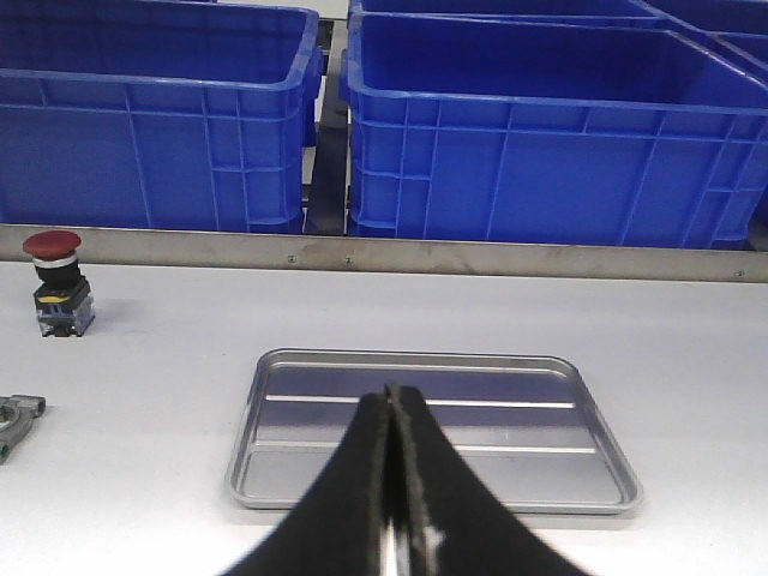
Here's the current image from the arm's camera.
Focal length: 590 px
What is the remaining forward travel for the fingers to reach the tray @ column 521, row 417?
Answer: roughly 24.7 cm
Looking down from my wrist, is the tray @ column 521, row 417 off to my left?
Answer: no
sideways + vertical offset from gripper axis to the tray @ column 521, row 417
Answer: right 9.1 cm, down 16.1 cm
